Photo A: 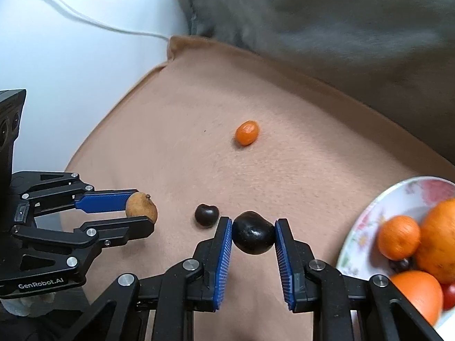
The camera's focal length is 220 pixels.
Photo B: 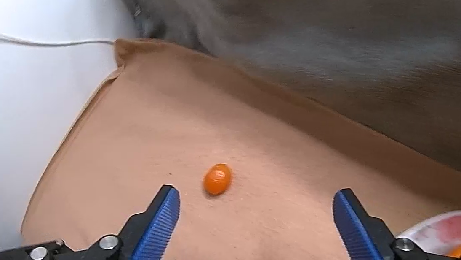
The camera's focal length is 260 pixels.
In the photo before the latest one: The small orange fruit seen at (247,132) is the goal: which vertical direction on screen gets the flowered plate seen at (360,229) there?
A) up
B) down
A
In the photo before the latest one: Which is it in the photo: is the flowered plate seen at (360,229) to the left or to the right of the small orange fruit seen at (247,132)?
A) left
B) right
B
